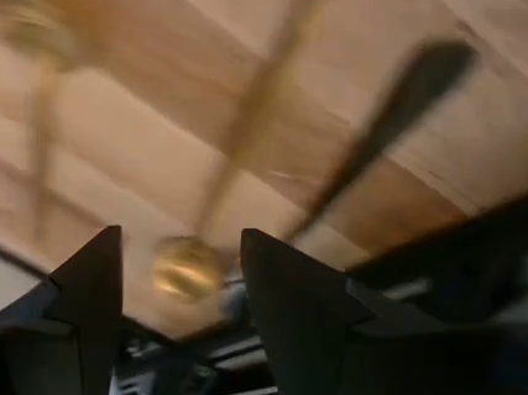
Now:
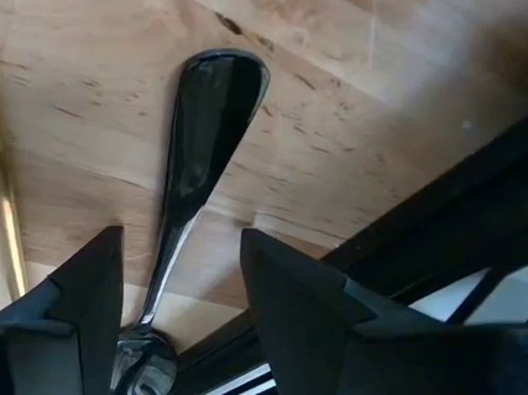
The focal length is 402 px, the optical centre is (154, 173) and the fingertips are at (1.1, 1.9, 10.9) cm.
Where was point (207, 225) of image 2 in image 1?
[382, 169]
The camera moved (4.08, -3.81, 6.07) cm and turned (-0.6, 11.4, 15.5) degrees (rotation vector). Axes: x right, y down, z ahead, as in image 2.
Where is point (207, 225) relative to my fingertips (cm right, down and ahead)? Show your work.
Match in image 1: (382, 169)
Lens distortion: small
With the camera's turn undone = (382, 169) rotated by (0.6, -11.4, -15.5) degrees = (278, 120)
Shift in y = 120 - 225 = -105 px
Pixels from centre = 120 - 173 = -53 px
Depth = (focal length * move down - pixels from centre * move ahead) / shift = (402 * (-3.81) - (-53) * 6.07) / (-105) = (-1531.62 - (-321.71)) / (-105) = -1209.91 / (-105) = 11.5 cm
Right of the camera = (x - centre x) * depth / focal length = (207 - 154) * 11.5 / 402 = 1.5 cm
Down from the camera = (y - centre y) * depth / focal length = (225 - 173) * 11.5 / 402 = 1.5 cm
From the fingertips = (right, down, depth) - fingertips = (1.5, 1.5, 11.5) - (1.1, 1.9, 10.9) = (0.4, -0.4, 0.6) cm
Is that point where the fingertips would close? maybe
